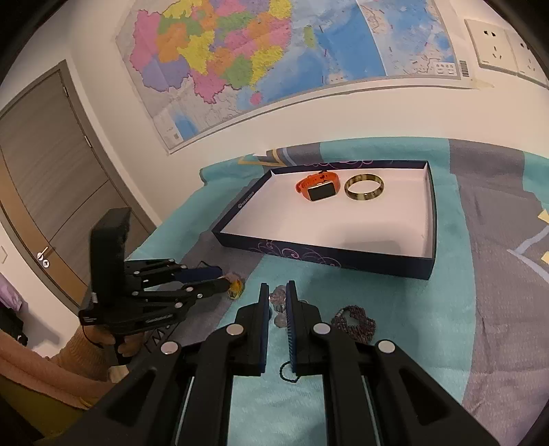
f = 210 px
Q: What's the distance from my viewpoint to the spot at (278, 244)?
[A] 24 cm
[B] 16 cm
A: [A] 24 cm
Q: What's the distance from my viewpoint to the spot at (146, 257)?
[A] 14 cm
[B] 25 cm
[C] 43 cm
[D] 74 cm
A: [C] 43 cm
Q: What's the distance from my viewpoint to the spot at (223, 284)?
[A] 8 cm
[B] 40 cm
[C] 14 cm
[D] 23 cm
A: [D] 23 cm
